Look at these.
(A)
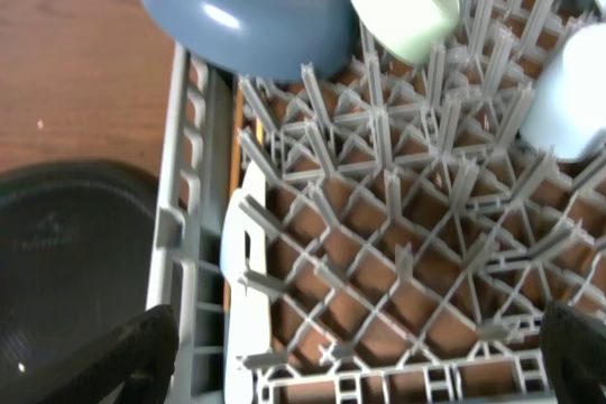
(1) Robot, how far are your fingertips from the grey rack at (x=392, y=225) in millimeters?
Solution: 227 millimetres
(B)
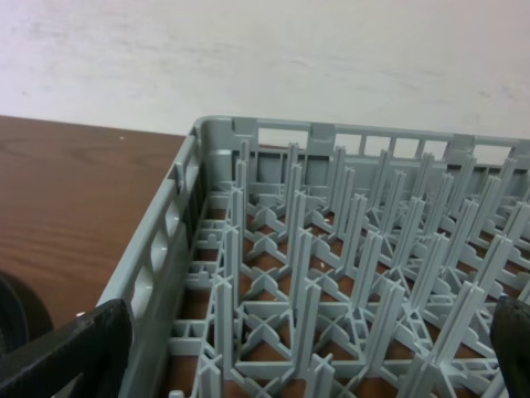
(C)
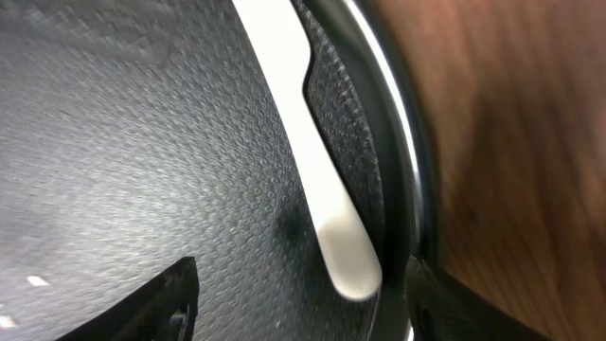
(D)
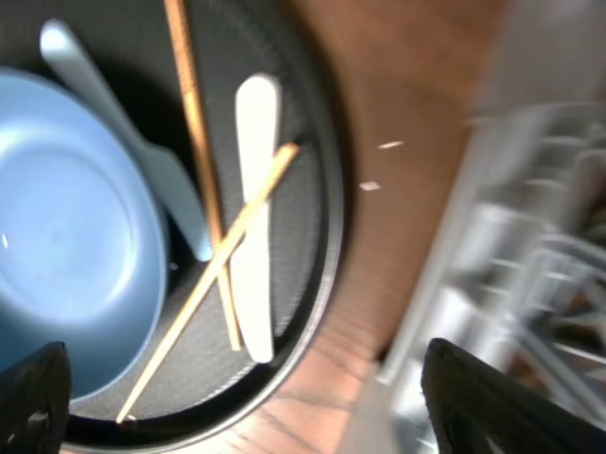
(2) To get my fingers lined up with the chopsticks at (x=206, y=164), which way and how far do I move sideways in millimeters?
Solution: 24 millimetres left
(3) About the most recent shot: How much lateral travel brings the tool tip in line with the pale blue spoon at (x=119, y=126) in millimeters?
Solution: 77 millimetres left
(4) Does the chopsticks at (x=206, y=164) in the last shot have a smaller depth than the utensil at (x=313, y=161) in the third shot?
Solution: no
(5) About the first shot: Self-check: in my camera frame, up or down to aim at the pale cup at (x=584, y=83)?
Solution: up
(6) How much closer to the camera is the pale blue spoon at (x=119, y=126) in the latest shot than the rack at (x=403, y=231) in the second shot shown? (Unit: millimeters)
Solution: 102 millimetres
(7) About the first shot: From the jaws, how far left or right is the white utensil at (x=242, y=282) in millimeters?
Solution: 77 millimetres left
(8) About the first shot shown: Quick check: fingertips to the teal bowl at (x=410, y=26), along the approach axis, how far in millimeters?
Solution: 253 millimetres
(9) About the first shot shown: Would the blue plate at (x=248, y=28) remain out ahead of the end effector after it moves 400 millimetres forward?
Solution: no
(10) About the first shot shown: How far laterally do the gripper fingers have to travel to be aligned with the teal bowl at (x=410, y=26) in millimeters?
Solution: 42 millimetres right
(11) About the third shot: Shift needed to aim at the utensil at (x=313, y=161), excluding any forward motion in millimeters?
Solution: 5 millimetres right, then 18 millimetres up
